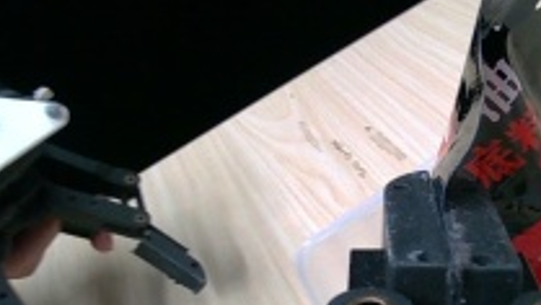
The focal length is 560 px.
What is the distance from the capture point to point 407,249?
80 mm

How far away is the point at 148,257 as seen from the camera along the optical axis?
0.303m

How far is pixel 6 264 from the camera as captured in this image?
1.031 ft

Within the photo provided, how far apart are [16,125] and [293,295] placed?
5.96 inches

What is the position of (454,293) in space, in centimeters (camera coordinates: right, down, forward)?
(2.5, 1.9, 7.4)

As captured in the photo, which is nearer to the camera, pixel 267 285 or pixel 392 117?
pixel 267 285

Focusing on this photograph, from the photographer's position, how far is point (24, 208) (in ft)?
0.964

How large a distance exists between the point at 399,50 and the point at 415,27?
3.3 cm

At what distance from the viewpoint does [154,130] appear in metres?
1.055

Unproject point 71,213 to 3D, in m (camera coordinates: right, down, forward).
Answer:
(-0.096, 0.030, 0.299)

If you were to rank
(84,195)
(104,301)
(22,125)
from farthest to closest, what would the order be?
1. (104,301)
2. (84,195)
3. (22,125)

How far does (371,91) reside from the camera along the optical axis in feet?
1.346

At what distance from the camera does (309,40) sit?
3.455ft

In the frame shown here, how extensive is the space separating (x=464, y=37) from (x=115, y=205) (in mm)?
271

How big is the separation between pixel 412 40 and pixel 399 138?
0.391 ft

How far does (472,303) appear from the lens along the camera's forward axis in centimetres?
7.4

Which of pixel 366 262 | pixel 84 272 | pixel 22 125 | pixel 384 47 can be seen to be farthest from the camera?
pixel 384 47

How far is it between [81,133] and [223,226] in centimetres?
71.7

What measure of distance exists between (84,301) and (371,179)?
20.1cm

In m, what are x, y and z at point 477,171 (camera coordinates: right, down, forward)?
(0.040, 0.004, 0.103)

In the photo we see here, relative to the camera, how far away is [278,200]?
36.7cm

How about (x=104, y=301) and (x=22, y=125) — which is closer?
(x=22, y=125)
